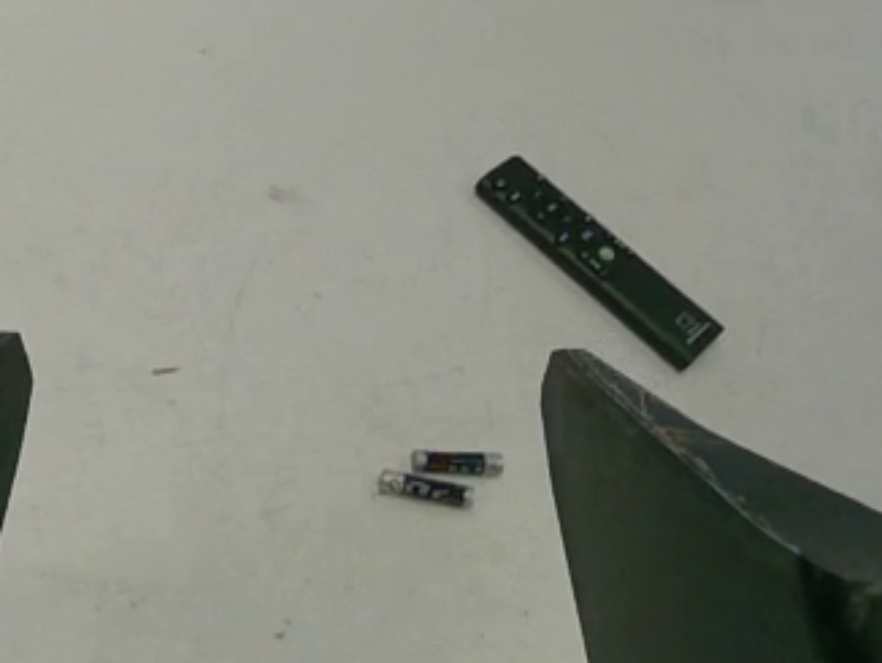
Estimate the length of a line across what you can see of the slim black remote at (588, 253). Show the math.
Physical span ≈ 14.8 cm
Opposite edges: (491, 171), (701, 349)
Span in the image = √((701 - 491)² + (349 - 171)²) = 275 px
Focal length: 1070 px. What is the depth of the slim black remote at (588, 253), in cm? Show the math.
Distance from the camera = focal length · physical span / span in the image = 1070 · 14.8 / 275 = 57.6 cm
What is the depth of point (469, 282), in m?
0.56
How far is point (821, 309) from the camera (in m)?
0.60
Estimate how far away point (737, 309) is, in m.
0.59
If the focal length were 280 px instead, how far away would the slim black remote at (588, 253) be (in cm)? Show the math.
Distance from the camera = focal length · physical span / span in the image = 280 · 14.8 / 275 = 15.1 cm
